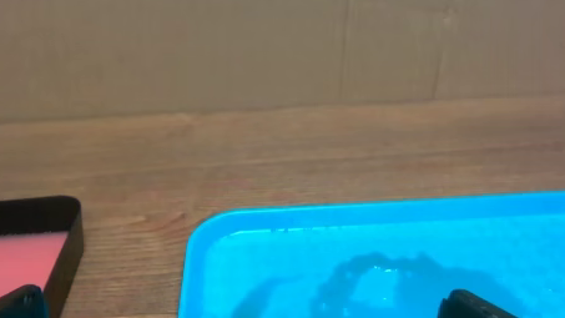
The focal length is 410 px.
Prompt: closer one? the spot at pixel x=200, y=221 / the spot at pixel x=132, y=114
Response: the spot at pixel x=200, y=221

Prompt: Need to know the nearer one: the spot at pixel x=353, y=19 or the spot at pixel x=287, y=236.
Response: the spot at pixel x=287, y=236

Prompt: Estimate the camera's range to the spot at pixel x=175, y=131. (Unit: centimeters)
Response: 54.2 cm

Prompt: Is the spot at pixel x=135, y=45 nearer the camera than the spot at pixel x=1, y=271 is? True or false?
Response: false

Prompt: How much distance lies between the spot at pixel x=132, y=114 and the spot at pixel x=353, y=19, point to point? (Unit: centimeters)
Response: 34.5 cm

Prompt: Taking depth into account, what's the distance between the spot at pixel x=1, y=271 and the spot at pixel x=287, y=236? (Unit: centimeters)
Response: 24.0 cm

Prompt: dist the spot at pixel x=200, y=221 to the spot at pixel x=175, y=131? (Unit: centimeters)
Response: 20.2 cm

